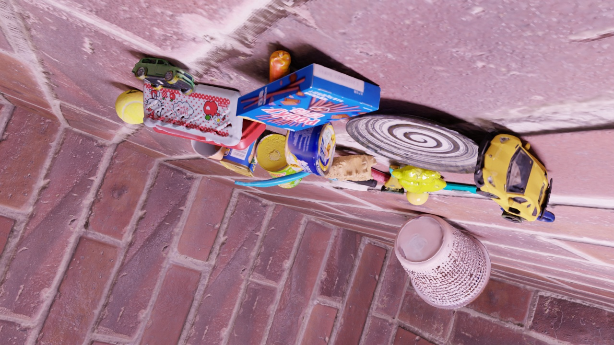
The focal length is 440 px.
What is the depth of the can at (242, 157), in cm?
83.9
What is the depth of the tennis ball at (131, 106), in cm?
84.1
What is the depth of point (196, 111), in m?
0.635
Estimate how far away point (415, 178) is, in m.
0.689
